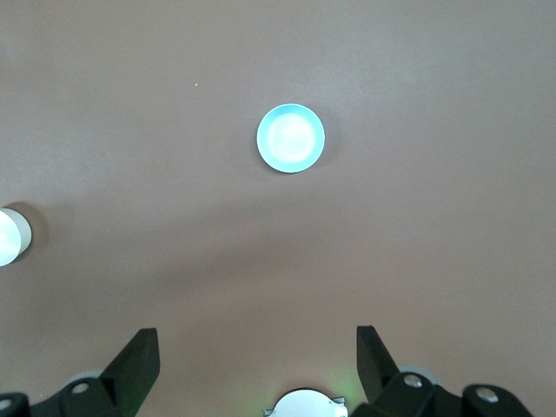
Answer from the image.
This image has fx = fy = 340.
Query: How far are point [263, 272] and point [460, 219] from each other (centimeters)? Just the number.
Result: 40.3
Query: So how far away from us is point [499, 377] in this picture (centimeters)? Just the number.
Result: 71.9
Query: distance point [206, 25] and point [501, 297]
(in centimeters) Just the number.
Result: 78.0
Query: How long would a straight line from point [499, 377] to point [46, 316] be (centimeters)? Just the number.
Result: 99.8
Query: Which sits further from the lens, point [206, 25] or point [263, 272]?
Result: point [263, 272]
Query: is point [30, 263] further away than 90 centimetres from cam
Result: no
